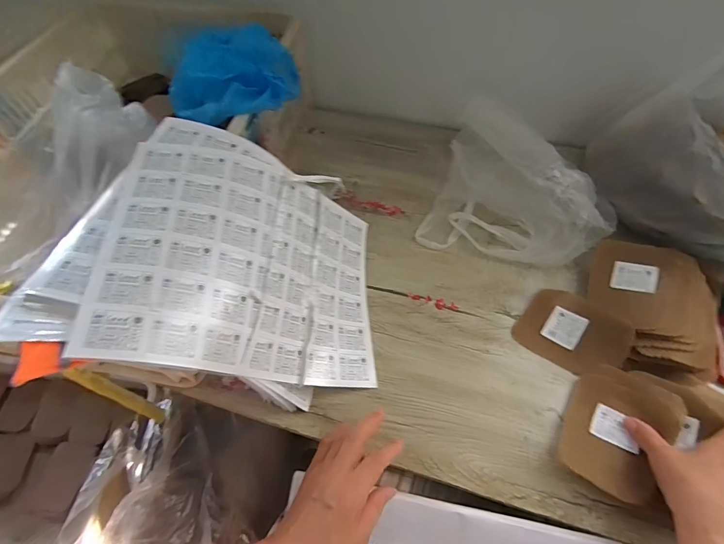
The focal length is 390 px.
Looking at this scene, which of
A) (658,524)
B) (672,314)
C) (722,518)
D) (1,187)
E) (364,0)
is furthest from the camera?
(364,0)

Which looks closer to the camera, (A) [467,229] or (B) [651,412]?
(B) [651,412]

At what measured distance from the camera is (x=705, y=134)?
484 millimetres

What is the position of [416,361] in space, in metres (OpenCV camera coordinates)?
(0.071, 0.117, 0.505)

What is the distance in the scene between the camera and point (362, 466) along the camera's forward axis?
35.8cm

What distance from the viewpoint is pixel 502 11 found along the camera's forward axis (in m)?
0.753

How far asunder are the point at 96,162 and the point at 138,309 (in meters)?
0.242

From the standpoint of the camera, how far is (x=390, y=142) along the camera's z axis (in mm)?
759

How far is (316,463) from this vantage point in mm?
378

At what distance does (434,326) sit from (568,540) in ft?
0.863

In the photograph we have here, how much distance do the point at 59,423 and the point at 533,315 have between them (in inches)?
45.48

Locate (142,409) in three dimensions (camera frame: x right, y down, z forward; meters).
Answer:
(-0.383, 0.241, 0.678)

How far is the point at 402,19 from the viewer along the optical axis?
0.786 m

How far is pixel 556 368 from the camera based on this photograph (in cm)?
48.7

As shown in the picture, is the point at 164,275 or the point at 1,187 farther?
the point at 1,187

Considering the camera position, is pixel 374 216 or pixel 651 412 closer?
pixel 651 412

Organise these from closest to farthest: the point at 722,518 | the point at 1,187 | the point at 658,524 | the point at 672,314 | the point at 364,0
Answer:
1. the point at 722,518
2. the point at 658,524
3. the point at 672,314
4. the point at 1,187
5. the point at 364,0

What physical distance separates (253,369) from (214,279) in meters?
0.101

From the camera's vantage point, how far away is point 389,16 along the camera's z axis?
0.781 meters

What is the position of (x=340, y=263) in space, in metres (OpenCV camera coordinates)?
(-0.030, -0.013, 0.543)

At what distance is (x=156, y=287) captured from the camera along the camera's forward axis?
1.154ft

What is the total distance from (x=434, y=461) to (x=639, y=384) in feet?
0.823

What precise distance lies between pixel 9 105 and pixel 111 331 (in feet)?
1.865
